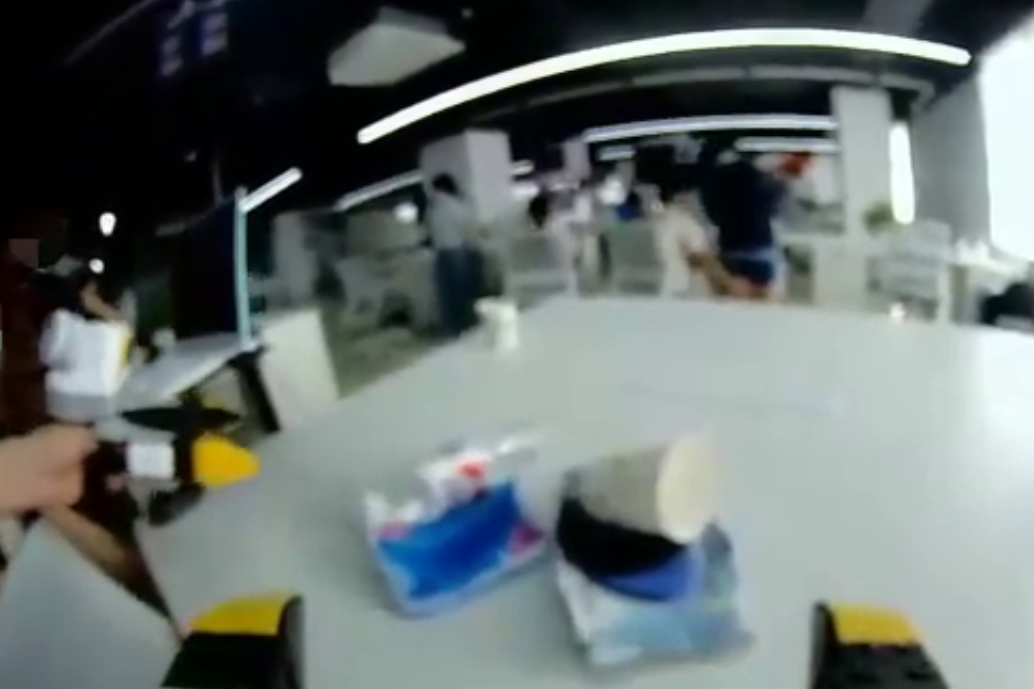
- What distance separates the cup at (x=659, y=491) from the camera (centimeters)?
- 27.0 centimeters.
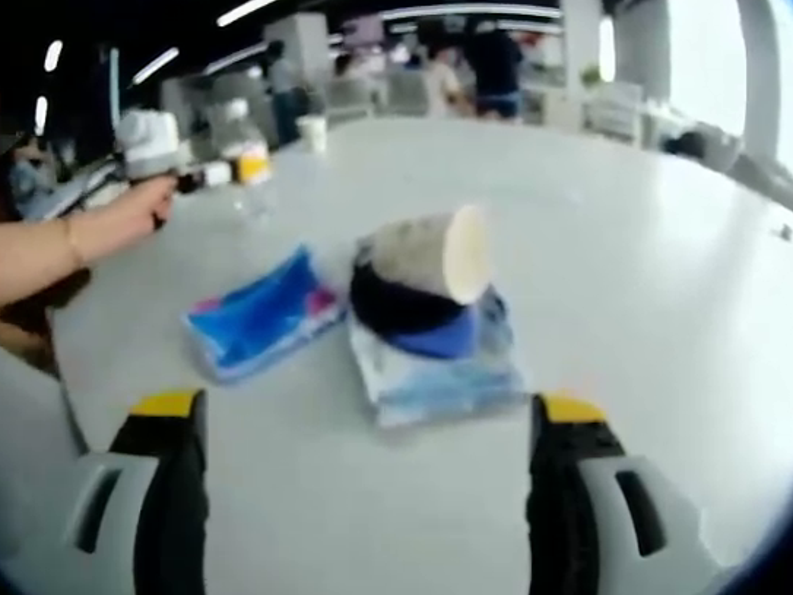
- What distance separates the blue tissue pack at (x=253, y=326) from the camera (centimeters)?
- 25.2 centimeters.
